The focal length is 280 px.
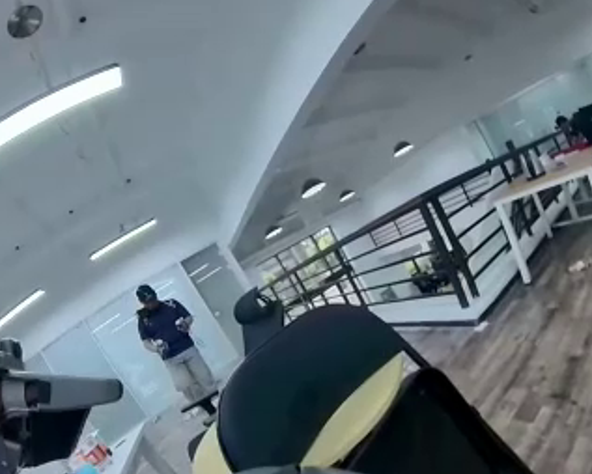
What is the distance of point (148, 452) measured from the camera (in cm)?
88.7

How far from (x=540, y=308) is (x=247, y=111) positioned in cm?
330.6

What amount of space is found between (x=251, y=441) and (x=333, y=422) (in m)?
0.153

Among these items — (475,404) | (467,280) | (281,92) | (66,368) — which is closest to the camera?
(475,404)

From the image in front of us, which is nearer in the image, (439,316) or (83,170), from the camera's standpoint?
(439,316)

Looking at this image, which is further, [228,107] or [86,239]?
[86,239]

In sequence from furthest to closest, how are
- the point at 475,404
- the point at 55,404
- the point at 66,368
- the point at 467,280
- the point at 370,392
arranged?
the point at 66,368, the point at 467,280, the point at 475,404, the point at 370,392, the point at 55,404

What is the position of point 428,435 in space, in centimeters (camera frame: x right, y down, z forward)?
(26.2, 37.0, 41.6)

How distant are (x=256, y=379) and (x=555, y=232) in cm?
356.3

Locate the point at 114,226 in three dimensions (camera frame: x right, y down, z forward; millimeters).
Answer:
(-3353, -348, 4925)

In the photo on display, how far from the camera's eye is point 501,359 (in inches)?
48.07

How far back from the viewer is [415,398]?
1.497 feet

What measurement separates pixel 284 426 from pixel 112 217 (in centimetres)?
565.6

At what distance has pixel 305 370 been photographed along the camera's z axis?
0.459 metres

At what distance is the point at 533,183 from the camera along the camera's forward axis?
1.709 m

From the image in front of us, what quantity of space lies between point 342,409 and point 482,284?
2.189 metres

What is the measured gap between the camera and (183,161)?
485.8 cm

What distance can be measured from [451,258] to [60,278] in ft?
19.831

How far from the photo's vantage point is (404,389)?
435 mm

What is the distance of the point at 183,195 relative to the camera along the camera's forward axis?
550.1 cm

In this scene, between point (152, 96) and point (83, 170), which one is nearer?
point (152, 96)

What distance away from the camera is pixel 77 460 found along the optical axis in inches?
25.58

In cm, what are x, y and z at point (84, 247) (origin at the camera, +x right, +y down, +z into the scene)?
(-391.4, -2.8, 470.1)
